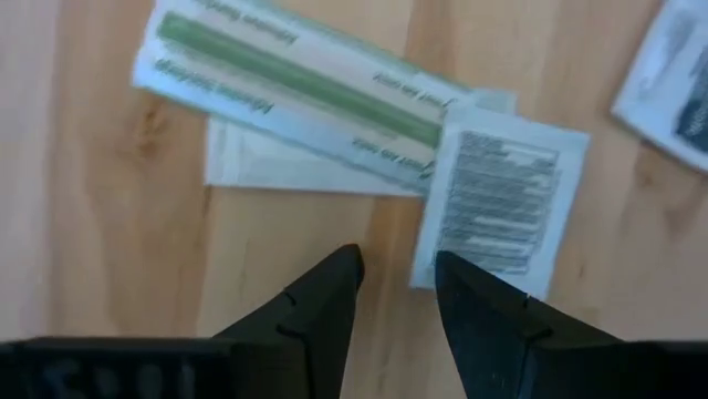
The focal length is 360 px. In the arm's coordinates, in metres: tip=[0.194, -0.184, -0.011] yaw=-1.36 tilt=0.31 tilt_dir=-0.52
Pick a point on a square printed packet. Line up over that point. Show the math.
Square printed packet: pixel (503, 205)
Spot straight below the gripper: (390, 265)
Offset right in the picture ~ 0.027 m
Offset up in the picture ~ 0.019 m
Picture right, in the arm's axes = (cos(yaw), sin(yaw)) = (cos(-1.36), sin(-1.36)) = (0.209, -0.978)
Picture up, in the arm's axes = (-sin(yaw), cos(yaw)) = (0.978, 0.209)
Move = offset right * picture right + offset up * picture up = 0.027 * (0.209, -0.978) + 0.019 * (0.978, 0.209) = (0.024, -0.022) m
Target = tip + move = (0.194, -0.184) + (0.024, -0.022) = (0.218, -0.206) m
Length of the move = sqrt(0.024**2 + (-0.022)**2) = 0.033 m
Lined up to begin with (within 0.02 m)? 0.033 >= 0.02, so no
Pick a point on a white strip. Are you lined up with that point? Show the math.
White strip: pixel (277, 167)
Spot straight below the gripper: (390, 265)
Offset right in the picture ~ -0.034 m
Offset up in the picture ~ 0.030 m
Picture right, in the arm's axes = (cos(yaw), sin(yaw)) = (cos(-1.36), sin(-1.36)) = (0.209, -0.978)
Picture up, in the arm's axes = (-sin(yaw), cos(yaw)) = (0.978, 0.209)
Move = offset right * picture right + offset up * picture up = -0.034 * (0.209, -0.978) + 0.030 * (0.978, 0.209) = (0.022, 0.040) m
Target = tip + move = (0.194, -0.184) + (0.022, 0.040) = (0.216, -0.144) m
Length of the move = sqrt(0.022**2 + 0.040**2) = 0.046 m
Lined up (within 0.02 m)? 0.046 >= 0.02, so no
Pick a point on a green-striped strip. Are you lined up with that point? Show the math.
Green-striped strip: pixel (299, 77)
Spot straight below the gripper: (390, 265)
Offset right in the picture ~ -0.027 m
Offset up in the picture ~ 0.051 m
Picture right, in the arm's axes = (cos(yaw), sin(yaw)) = (cos(-1.36), sin(-1.36)) = (0.209, -0.978)
Picture up, in the arm's axes = (-sin(yaw), cos(yaw)) = (0.978, 0.209)
Move = offset right * picture right + offset up * picture up = -0.027 * (0.209, -0.978) + 0.051 * (0.978, 0.209) = (0.044, 0.037) m
Target = tip + move = (0.194, -0.184) + (0.044, 0.037) = (0.238, -0.147) m
Length of the move = sqrt(0.044**2 + 0.037**2) = 0.057 m
Lined up (within 0.02 m)? 0.057 >= 0.02, so no
